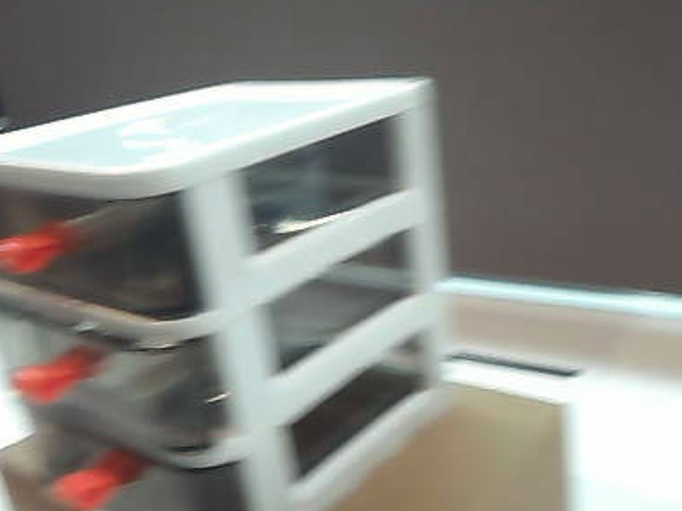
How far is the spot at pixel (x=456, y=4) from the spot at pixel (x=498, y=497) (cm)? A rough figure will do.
Roughly 45 centimeters.

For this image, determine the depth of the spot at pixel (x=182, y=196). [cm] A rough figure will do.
Looks like 25 centimeters.

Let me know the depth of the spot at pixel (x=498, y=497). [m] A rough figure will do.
0.34 meters.

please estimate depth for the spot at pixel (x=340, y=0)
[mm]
I'd estimate 726 millimeters.

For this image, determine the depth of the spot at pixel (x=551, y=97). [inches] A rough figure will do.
It's about 26 inches away.

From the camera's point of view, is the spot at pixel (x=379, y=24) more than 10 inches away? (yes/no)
Yes.

